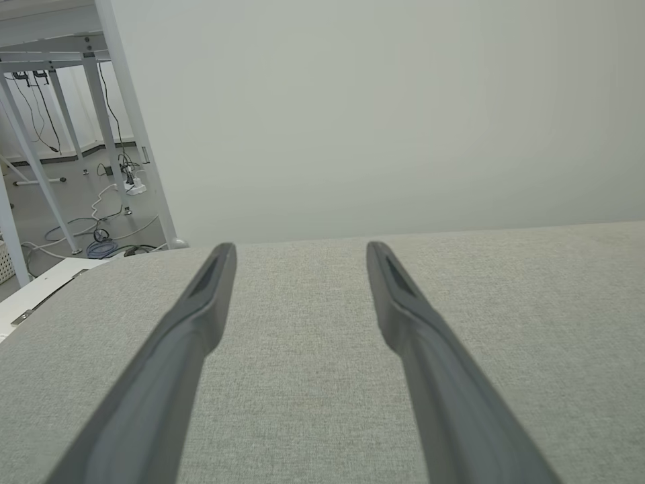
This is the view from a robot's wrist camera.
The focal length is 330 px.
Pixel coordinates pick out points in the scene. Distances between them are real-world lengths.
Can you estimate how far the spot at pixel <37, 114> is from the spot at pixel <530, 79>?
2.832 m.

Measure the spot at pixel <478, 141> to the spot at pixel <302, 99>, straight line.
0.331 m.

Range to the spot at pixel <71, 288>?
0.405 m.

Would you say the spot at pixel <530, 79> or the spot at pixel <254, 333> is farther from the camera?
The spot at pixel <530, 79>.

Say the depth of the spot at pixel <478, 141>.
0.619 m.

Which is closer: the spot at pixel <37, 114>, the spot at pixel <615, 110>?
The spot at pixel <615, 110>.

Based on this photo, what's the distance between the spot at pixel <71, 288> and the spot at pixel <254, 333>?
0.298 m.

